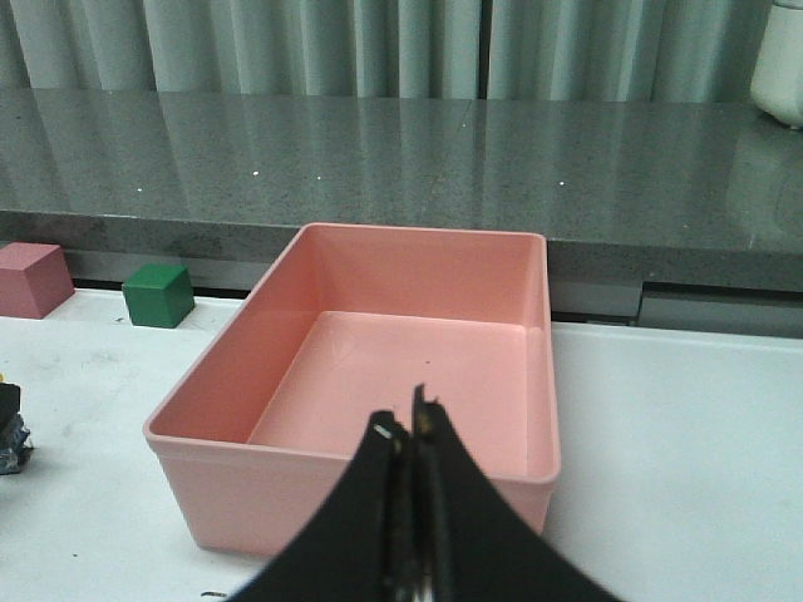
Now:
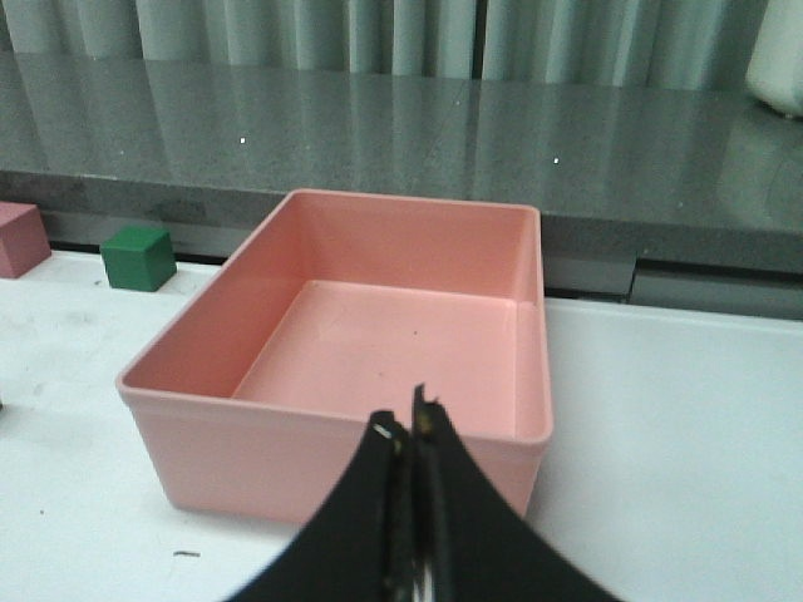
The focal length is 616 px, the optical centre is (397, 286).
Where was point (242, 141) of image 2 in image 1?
[255, 173]
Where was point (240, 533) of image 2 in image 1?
hidden
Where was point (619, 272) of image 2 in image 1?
[626, 295]
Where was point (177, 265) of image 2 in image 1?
[196, 299]
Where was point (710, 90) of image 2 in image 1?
[716, 101]
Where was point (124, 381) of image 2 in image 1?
[151, 429]
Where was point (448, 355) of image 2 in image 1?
[460, 384]
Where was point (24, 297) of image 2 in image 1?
[50, 337]
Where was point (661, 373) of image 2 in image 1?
[671, 397]
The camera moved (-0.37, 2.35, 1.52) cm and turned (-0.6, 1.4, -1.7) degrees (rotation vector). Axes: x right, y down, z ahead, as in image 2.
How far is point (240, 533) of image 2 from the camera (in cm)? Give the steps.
Match in image 1: hidden, so can't triangulate
Depth ≈ 37.7 cm
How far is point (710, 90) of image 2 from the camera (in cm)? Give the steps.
Match in image 1: (716, 101)
Lens distortion: small
Corrected for the turn = (716, 101) rotated by (0.6, -1.4, 1.7) degrees = (703, 106)
Parallax in y = 106 − 90 = 16 px
Pixels from centre = 106 − 286 = -180 px
Depth = (focal length × move down − pixels from centre × move ahead) ÷ parallax = (616 × 2.35 − (-180) × 1.52) ÷ 16 = (1447.6 − (-273.6)) ÷ 16 = 1721.2 ÷ 16 = 107.6 cm
